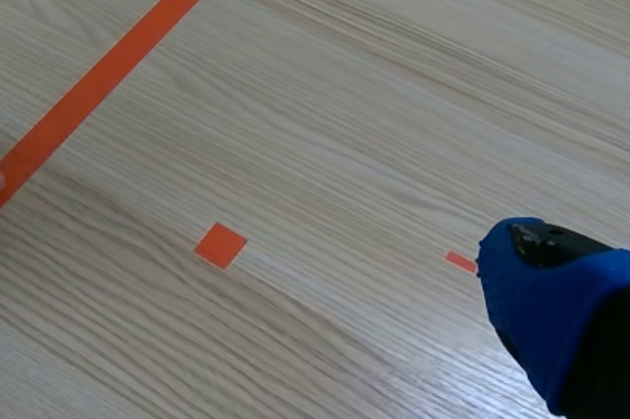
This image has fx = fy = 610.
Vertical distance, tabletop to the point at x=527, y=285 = 18.8cm
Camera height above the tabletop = 27.7cm
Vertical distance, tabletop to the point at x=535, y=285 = 19.0cm
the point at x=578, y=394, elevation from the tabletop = 18.6cm
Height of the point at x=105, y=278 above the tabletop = 0.0cm
